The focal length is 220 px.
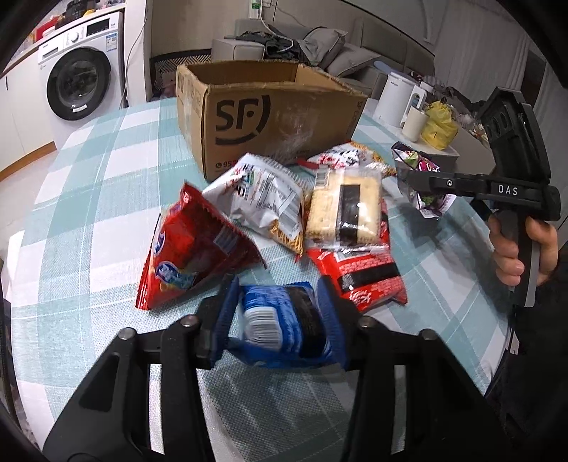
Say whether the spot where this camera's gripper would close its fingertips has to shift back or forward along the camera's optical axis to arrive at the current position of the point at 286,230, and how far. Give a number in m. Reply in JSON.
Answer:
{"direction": "forward", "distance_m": 0.070}

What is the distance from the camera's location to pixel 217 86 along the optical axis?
18.8 cm

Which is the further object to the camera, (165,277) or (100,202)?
(100,202)

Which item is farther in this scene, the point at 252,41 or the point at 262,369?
the point at 252,41

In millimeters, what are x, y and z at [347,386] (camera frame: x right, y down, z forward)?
(60, 142, 144)

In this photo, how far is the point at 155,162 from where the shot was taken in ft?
0.979

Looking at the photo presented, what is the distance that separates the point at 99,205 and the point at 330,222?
11.74 inches

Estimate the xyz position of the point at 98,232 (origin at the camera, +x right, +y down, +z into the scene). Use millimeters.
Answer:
(-220, 11, 202)

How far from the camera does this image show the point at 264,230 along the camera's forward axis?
22.2 cm

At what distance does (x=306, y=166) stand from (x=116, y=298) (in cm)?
30.6

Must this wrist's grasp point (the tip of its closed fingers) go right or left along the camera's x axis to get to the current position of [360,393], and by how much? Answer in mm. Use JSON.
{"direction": "right", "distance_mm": 24}

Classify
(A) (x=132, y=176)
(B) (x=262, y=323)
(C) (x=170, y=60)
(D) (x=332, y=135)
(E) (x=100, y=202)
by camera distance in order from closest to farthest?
(B) (x=262, y=323), (E) (x=100, y=202), (A) (x=132, y=176), (D) (x=332, y=135), (C) (x=170, y=60)

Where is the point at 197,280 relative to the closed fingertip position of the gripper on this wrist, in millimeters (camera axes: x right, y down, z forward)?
(-69, 14, 45)

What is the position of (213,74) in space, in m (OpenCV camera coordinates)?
(-0.119, -0.272, 0.319)

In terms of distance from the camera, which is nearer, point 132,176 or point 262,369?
point 262,369

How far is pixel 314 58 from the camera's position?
170.5cm

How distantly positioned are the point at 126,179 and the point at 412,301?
16.46 inches

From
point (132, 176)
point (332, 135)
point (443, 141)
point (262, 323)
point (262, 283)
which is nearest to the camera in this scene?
point (262, 323)

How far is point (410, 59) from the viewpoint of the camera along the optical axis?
8.692 ft

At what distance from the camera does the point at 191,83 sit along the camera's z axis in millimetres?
221

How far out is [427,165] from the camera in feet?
0.765

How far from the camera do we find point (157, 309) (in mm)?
166

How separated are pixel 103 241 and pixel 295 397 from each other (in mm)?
257

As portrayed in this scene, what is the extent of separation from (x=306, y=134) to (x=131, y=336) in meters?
0.310

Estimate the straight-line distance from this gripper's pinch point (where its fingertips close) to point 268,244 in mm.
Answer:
99

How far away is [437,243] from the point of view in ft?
0.926

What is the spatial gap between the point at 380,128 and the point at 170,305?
0.679 metres
